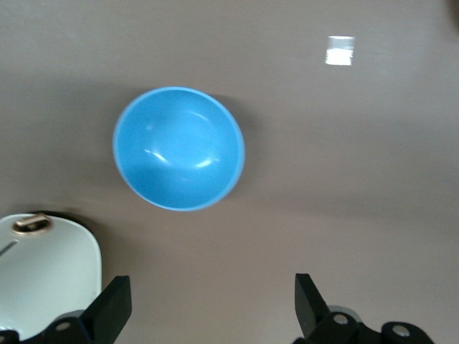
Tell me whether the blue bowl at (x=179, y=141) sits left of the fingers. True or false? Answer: True.
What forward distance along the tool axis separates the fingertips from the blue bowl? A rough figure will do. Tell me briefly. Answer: I'd say 176 millimeters.
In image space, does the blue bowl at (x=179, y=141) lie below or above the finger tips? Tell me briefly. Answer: In the frame, the blue bowl at (x=179, y=141) is above the finger tips.
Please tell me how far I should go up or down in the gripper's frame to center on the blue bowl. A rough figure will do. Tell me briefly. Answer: Move 87 millimeters up.
